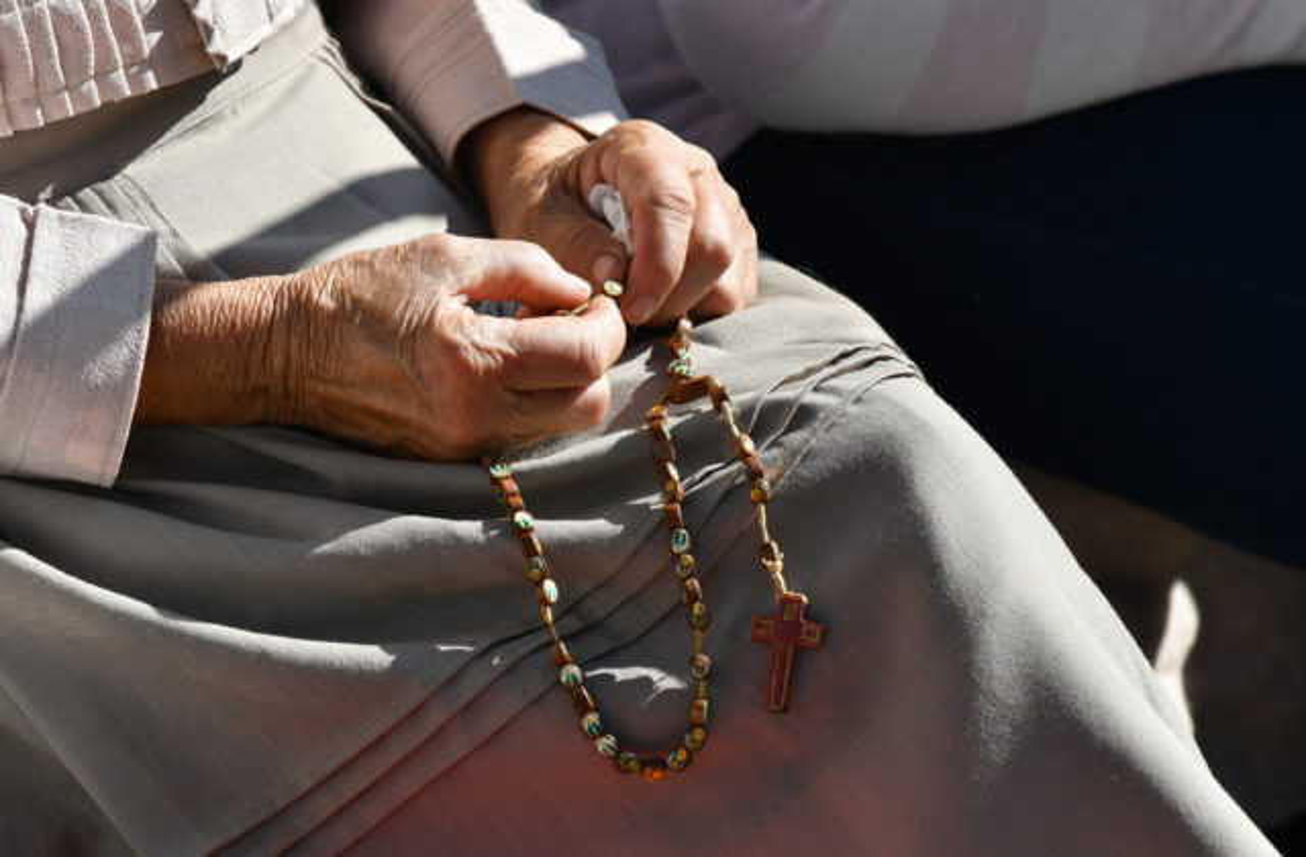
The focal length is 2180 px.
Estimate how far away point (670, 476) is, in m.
0.754
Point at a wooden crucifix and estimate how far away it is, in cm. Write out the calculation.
Position in the image: (786, 645)
Edge pixels: (776, 711), (794, 592)
Size in pixels = √((794 - 776)² + (711 - 592)²) = 120 px
True size ≈ 4.0 cm
Distance from the camera = focal length · true size / size in pixels = 2180 · 4.0 / 120 = 72.7 cm
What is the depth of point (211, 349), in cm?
78.4
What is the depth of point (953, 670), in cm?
71.6
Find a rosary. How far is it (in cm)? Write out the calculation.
Position in the image: (682, 562)
Edge pixels: (600, 186), (686, 766)
Size in pixels = √((686 - 600)² + (766 - 186)²) = 586 px
True size ≈ 19.8 cm
Distance from the camera = focal length · true size / size in pixels = 2180 · 19.8 / 586 = 73.7 cm
